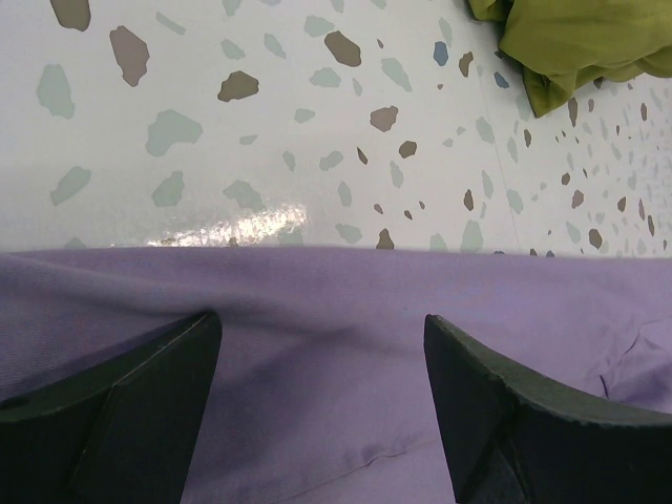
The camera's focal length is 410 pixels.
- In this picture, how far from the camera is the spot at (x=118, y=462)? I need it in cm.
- 8.0 cm
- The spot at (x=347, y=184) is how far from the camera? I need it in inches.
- 7.6 in
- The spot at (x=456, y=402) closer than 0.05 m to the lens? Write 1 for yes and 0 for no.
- 0
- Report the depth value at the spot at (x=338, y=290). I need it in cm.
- 18.0 cm
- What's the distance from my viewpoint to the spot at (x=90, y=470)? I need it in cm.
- 7.1 cm
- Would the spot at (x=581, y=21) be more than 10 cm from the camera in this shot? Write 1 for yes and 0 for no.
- 1
